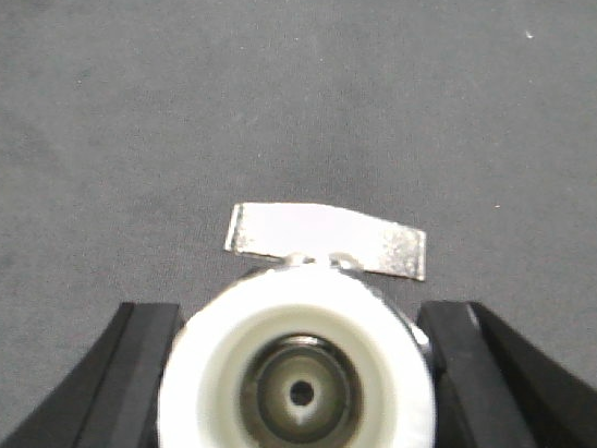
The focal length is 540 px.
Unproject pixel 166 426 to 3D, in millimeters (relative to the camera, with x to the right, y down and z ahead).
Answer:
(-22, 33, 91)

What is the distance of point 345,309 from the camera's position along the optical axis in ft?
0.328

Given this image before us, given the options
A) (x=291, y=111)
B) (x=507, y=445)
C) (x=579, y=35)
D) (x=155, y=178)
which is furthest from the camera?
(x=579, y=35)

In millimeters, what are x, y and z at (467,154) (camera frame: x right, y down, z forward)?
(172, -71, 546)

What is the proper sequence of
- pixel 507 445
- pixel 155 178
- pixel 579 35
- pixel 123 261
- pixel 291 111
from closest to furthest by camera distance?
pixel 507 445 < pixel 123 261 < pixel 155 178 < pixel 291 111 < pixel 579 35

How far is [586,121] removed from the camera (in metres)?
0.575

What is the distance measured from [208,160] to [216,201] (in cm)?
4.8

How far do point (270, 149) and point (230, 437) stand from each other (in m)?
0.458

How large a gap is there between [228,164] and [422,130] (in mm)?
205

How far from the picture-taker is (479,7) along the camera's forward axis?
663 mm

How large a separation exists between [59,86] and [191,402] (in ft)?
1.857

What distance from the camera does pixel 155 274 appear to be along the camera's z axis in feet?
1.540

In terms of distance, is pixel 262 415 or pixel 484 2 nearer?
pixel 262 415

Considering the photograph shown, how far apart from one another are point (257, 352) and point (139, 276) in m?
0.389

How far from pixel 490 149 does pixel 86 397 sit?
527 mm

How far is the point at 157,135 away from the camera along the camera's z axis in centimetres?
54.6

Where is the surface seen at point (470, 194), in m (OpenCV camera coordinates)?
(0.166, -0.029, 0.522)

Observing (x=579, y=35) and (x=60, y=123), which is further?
(x=579, y=35)

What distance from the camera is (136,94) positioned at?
0.573 m

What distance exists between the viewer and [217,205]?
19.91 inches

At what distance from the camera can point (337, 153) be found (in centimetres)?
54.2

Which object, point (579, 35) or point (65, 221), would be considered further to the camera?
point (579, 35)

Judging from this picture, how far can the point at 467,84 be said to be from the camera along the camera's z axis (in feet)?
1.956
